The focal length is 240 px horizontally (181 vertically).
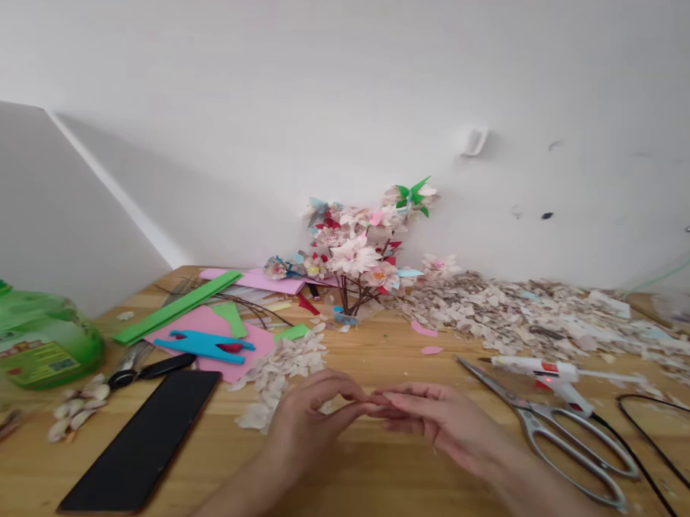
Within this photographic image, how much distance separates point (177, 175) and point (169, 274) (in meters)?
0.31

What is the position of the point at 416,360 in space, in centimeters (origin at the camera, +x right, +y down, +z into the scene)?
(12.2, 22.8, 40.8)

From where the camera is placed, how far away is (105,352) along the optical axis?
39.1 cm

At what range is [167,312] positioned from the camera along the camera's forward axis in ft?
1.54

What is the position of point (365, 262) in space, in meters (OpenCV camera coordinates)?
(0.034, 0.009, 0.402)

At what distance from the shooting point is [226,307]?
49.8cm

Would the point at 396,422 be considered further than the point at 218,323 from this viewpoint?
No

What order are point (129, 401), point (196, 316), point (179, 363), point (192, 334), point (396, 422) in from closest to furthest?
1. point (396, 422)
2. point (129, 401)
3. point (179, 363)
4. point (192, 334)
5. point (196, 316)

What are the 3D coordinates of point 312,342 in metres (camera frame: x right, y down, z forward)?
(-0.057, 0.198, 0.435)

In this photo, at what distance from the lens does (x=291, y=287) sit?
56.1 cm

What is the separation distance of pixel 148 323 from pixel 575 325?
83.8 centimetres

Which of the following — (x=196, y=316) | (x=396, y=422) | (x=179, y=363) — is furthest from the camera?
(x=196, y=316)

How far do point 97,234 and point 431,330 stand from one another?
78.0 cm

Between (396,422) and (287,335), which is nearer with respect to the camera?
(396,422)

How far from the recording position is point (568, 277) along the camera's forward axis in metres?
0.67

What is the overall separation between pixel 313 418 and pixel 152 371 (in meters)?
0.30

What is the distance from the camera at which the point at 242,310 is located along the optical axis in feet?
1.62

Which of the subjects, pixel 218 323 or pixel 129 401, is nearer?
pixel 129 401

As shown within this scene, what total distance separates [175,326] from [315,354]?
0.26 m

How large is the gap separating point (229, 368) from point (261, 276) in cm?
26.5

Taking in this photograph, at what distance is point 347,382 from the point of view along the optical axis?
0.24 metres

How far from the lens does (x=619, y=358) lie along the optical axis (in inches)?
16.88

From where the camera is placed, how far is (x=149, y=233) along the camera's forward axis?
594 millimetres
